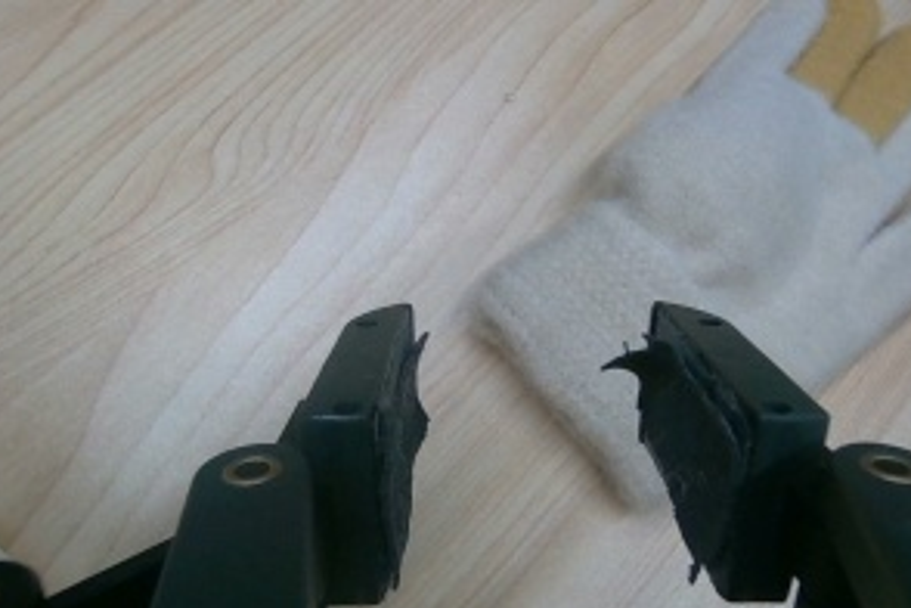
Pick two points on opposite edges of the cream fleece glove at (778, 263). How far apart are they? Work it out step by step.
True size ≈ 8.8 cm
Edge pixels: (652, 115), (857, 356)
Size in the image = sqrt((857 - 652)^2 + (356 - 115)^2) = 316 px
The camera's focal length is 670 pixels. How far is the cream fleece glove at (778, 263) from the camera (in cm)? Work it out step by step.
Distance = focal length * true size / size in the image = 670 * 8.8 / 316 = 18.7 cm
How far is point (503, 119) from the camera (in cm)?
21.3
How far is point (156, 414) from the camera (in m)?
0.17
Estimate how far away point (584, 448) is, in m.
0.17
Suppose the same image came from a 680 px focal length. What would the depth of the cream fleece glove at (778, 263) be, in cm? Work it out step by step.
Distance = focal length * true size / size in the image = 680 * 8.8 / 316 = 18.9 cm
